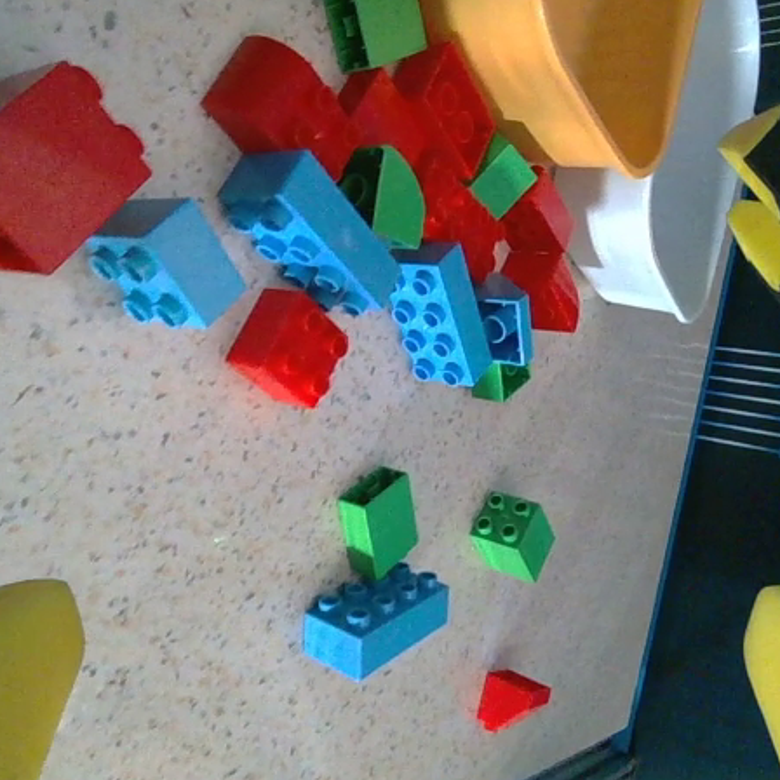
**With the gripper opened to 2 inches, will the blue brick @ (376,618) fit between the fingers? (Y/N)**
Y

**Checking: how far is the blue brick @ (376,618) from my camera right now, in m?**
I'd estimate 0.280 meters.

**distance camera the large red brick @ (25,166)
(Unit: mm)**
Roughly 147 millimeters.

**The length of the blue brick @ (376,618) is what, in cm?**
6.6 centimeters or so.

